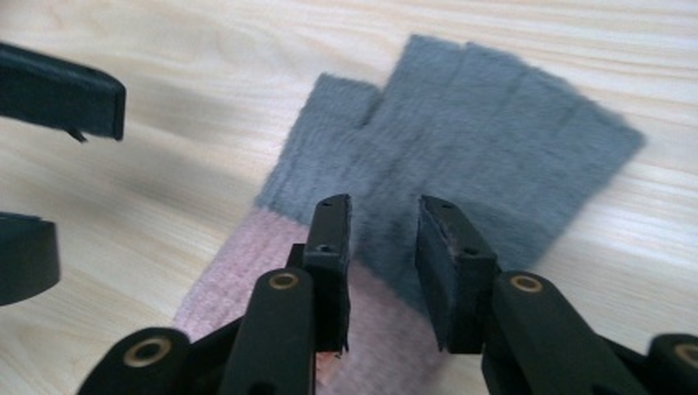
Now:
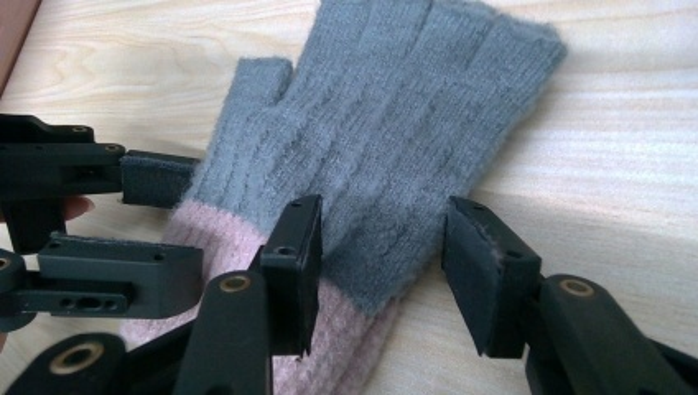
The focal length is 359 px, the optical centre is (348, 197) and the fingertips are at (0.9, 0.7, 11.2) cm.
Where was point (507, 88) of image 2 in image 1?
[591, 163]
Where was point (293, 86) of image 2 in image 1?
[381, 114]
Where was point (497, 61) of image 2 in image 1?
[583, 138]
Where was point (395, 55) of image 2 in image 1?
[486, 110]
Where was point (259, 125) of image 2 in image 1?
[346, 146]
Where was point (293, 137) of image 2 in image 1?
[388, 166]
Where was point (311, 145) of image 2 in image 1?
[402, 178]
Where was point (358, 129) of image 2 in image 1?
[448, 173]
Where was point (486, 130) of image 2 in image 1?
[570, 198]
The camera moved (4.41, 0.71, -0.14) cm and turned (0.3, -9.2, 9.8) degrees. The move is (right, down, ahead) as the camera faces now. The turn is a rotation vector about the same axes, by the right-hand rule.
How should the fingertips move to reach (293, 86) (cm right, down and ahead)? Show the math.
In image 1: (381, 114)
Lens distortion: small
Without the rotation = (381, 114) rotated by (-0.3, 9.2, -9.8) degrees = (425, 104)
Parallax in x = 425 − 293 = 132 px
Pixels from centre = 425 − 348 = 77 px
Depth = (focal length × move right − pixels from centre × move ahead) / parallax = (359 × 4.41 − 77 × (-0.14)) / 132 = (1583.19 − (-10.78)) / 132 = 1593.97 / 132 = 12.1 cm
Right of the camera = (x − centre x) × depth / focal length = (293 − 348) × 12.1 / 359 = -1.9 cm
Down from the camera = (y − centre y) × depth / focal length = (86 − 197) × 12.1 / 359 = -3.7 cm
From the fingertips = (right, down, depth) − fingertips = (-1.9, -3.7, 12.1) − (0.9, 0.7, 11.2) = (-2.8, -4.4, 0.9) cm
If I closed now, would that point be between the fingertips? no
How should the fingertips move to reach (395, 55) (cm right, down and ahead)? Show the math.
In image 1: (486, 110)
Lens distortion: small
Without the rotation = (486, 110) rotated by (-0.3, 9.2, -9.8) degrees = (538, 76)
Parallax in x = 538 − 395 = 143 px
Pixels from centre = 538 − 348 = 190 px
Depth = (focal length × move right − pixels from centre × move ahead) / parallax = (359 × 4.41 − 190 × (-0.14)) / 143 = (1583.19 − (-26.6)) / 143 = 1609.79 / 143 = 11.3 cm
Right of the camera = (x − centre x) × depth / focal length = (395 − 348) × 11.3 / 359 = 1.5 cm
Down from the camera = (y − centre y) × depth / focal length = (55 − 197) × 11.3 / 359 = -4.5 cm
From the fingertips = (right, down, depth) − fingertips = (1.5, -4.5, 11.3) − (0.9, 0.7, 11.2) = (0.6, -5.2, 0.1) cm
If I closed now, would that point be between the fingertips? no
